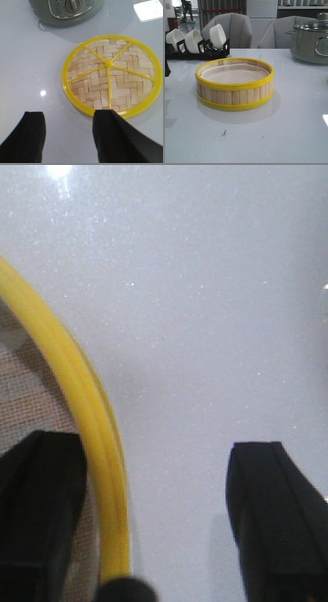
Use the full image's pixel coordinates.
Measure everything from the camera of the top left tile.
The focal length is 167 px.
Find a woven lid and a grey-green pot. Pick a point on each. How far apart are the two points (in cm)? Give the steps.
Woven lid: at (112, 76), depth ≈ 35.5 cm
Grey-green pot: at (66, 8), depth ≈ 43.6 cm
Offset across the image ≈ 20.1 cm
Depth offset = 43.6 - 35.5 = 8.1 cm
Straight-line distance = √(offset across the image² + depth offset²) = √(20.1² + 8.1²) = 21.7 cm
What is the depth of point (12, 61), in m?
0.491
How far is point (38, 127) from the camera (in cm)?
8.8
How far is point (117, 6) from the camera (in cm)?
52.1
